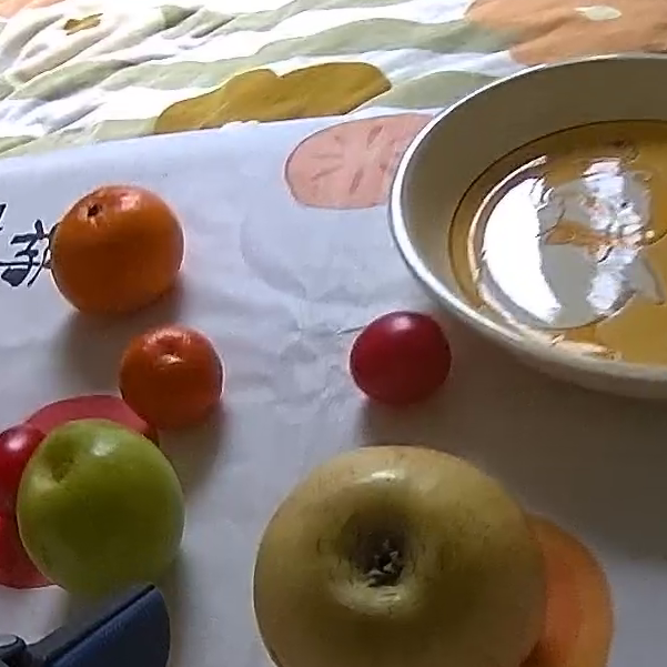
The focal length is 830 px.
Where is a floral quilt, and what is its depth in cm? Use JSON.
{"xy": [303, 2], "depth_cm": 96.7}
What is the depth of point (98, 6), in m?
1.055
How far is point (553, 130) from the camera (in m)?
0.362
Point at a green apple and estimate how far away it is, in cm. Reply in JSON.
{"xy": [100, 518], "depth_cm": 22.1}
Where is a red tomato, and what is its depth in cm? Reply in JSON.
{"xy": [400, 354], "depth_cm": 27.1}
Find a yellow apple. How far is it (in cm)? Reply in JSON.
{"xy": [400, 585], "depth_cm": 18.0}
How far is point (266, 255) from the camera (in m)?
0.347
